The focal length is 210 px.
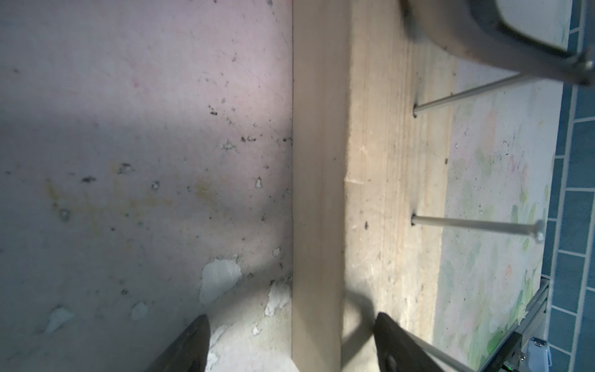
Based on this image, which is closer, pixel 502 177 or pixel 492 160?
pixel 492 160

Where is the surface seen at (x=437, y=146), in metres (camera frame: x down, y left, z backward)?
(-0.026, -0.079, -0.111)

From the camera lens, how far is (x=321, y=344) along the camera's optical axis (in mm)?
98

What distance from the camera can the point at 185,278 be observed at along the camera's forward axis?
0.09 metres

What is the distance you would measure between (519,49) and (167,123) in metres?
0.12

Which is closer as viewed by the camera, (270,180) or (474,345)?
(270,180)

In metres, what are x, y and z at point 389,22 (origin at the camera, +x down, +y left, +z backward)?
(-0.066, -0.039, -0.083)

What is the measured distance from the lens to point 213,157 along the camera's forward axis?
92 mm

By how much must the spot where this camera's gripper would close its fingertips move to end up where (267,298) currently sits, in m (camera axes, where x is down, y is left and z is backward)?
(-0.001, 0.012, -0.017)

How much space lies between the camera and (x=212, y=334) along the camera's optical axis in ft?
0.33

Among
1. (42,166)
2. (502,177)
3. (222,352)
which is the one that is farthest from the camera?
(502,177)

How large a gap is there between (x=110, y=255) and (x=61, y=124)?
0.04m

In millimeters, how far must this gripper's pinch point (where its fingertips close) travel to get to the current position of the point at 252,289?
24

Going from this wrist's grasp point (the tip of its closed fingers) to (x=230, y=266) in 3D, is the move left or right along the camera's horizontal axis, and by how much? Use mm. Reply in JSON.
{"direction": "left", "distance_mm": 29}

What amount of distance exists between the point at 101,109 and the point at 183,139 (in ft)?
0.09

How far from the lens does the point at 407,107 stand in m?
0.10

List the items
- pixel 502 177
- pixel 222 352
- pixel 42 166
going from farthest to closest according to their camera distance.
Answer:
pixel 502 177 > pixel 222 352 > pixel 42 166

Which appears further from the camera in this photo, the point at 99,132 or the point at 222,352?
the point at 222,352

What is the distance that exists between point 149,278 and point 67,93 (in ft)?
0.22

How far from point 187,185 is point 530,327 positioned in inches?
26.05

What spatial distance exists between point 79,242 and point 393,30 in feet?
0.46

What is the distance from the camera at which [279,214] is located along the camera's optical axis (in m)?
0.11

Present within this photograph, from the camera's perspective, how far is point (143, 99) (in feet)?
0.26

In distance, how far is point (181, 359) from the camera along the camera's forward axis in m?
0.07

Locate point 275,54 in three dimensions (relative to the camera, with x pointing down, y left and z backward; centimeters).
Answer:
(-6.6, 0.8, -10.1)

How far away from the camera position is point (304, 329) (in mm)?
109

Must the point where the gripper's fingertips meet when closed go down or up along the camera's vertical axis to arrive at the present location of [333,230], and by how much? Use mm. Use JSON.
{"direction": "up", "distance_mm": 38}
